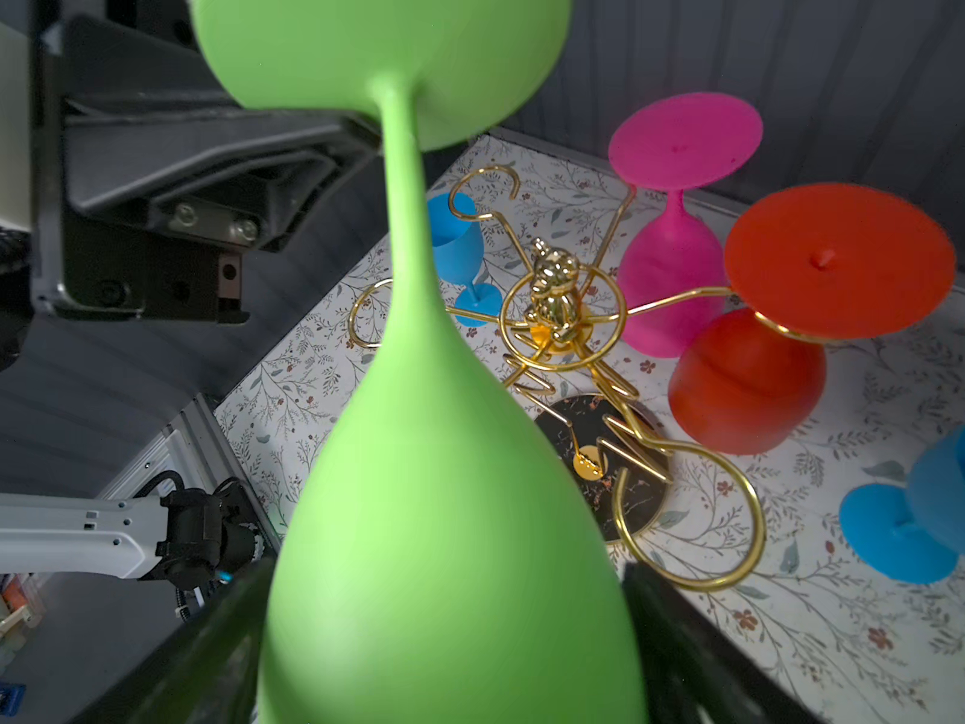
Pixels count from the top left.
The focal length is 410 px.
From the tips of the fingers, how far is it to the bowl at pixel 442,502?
4.2 centimetres
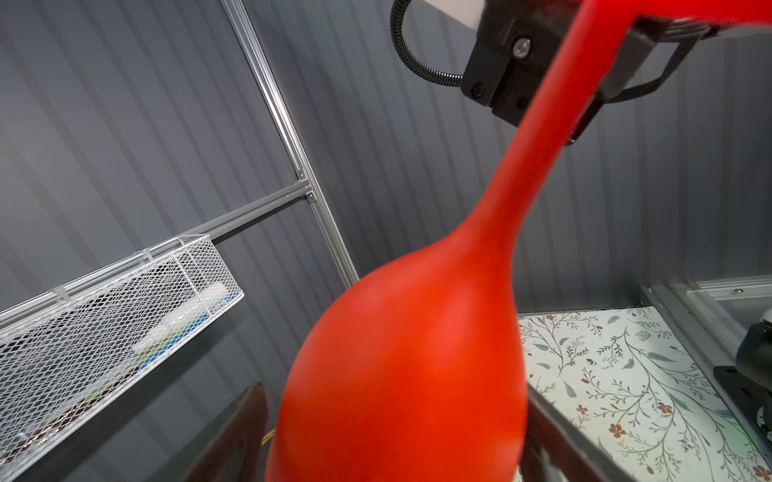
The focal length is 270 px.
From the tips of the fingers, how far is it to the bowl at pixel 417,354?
4.6 centimetres
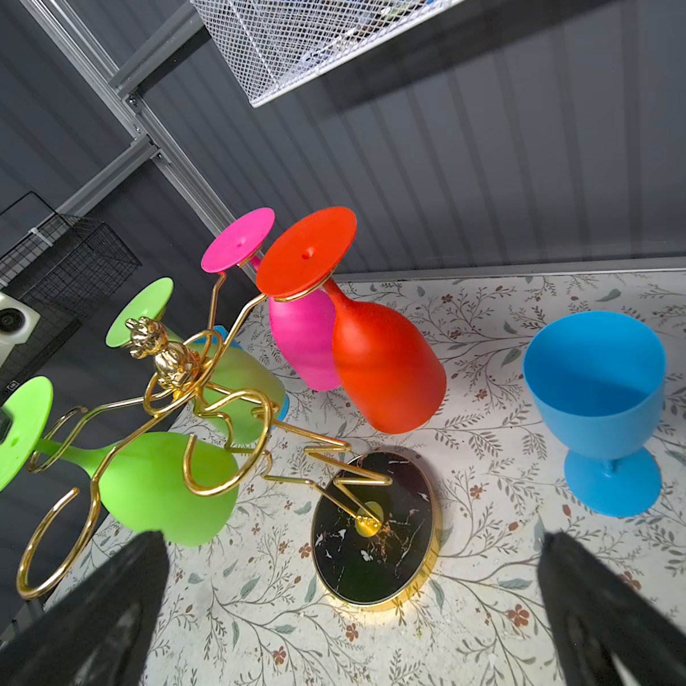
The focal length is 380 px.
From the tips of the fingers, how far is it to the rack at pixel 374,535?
35.6 centimetres
